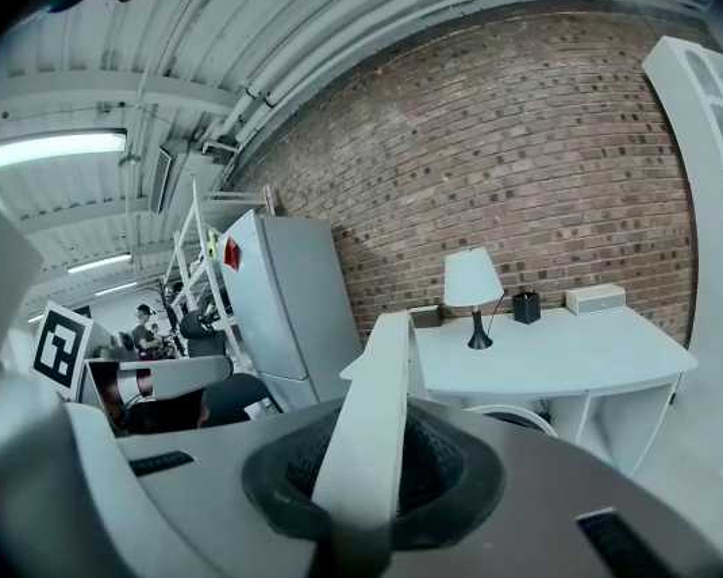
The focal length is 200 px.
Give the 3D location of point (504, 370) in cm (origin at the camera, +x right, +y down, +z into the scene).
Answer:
(43.6, 25.0, 51.0)

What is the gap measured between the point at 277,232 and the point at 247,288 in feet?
1.07

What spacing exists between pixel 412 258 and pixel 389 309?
0.37 m

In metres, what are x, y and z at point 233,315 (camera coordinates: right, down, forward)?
(-1.039, 0.206, 1.507)

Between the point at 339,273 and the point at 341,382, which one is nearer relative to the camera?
the point at 341,382

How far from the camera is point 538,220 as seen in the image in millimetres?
736

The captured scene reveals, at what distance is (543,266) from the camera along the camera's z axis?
30.02 inches

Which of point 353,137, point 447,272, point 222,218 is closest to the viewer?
point 447,272

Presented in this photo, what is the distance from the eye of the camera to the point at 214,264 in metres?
1.24

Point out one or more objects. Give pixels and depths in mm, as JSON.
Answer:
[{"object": "white strip", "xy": [383, 380], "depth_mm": 95}]

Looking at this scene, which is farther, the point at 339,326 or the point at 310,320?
the point at 339,326

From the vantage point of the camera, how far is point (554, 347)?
0.50 m

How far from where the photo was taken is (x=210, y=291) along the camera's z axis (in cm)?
201.9

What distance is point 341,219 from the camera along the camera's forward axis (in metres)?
1.34

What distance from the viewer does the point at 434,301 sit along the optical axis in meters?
1.11

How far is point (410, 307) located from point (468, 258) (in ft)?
2.09

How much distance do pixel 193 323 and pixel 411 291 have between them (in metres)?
1.35

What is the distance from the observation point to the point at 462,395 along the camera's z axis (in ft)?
1.66
